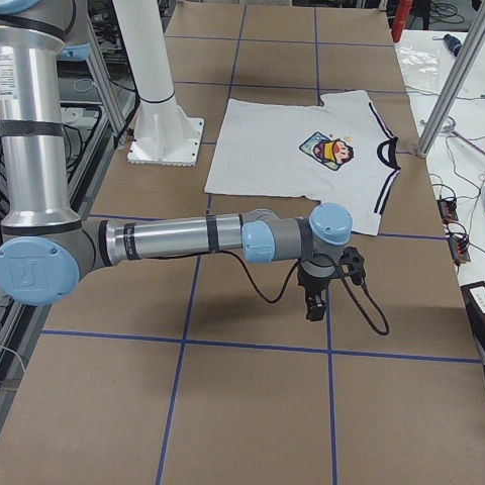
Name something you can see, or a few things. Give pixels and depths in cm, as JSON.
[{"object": "red cylinder object", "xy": [401, 16], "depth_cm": 202.1}, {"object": "clear plastic bag", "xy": [423, 69], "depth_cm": 197.1}, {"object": "black power strip plugs", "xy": [459, 246], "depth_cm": 129.2}]
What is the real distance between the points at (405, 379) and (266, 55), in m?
1.60
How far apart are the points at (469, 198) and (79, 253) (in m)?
1.43
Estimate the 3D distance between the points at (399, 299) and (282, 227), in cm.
60.7
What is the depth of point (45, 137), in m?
0.57
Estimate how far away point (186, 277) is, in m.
1.14
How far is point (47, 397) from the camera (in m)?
0.94
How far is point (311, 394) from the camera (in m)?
0.95
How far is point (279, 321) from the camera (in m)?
1.06
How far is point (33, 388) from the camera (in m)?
0.95
